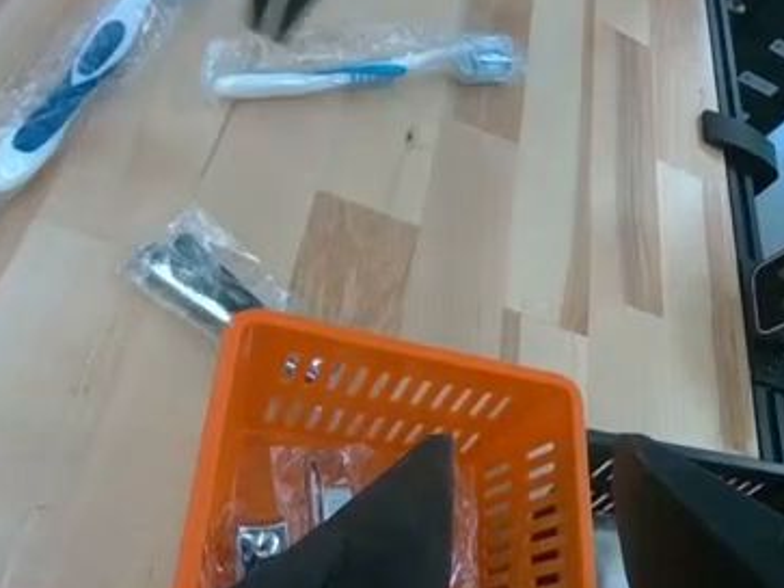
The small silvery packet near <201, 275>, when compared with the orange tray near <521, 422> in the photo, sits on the left.
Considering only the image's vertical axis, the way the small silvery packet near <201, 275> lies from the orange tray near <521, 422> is up.
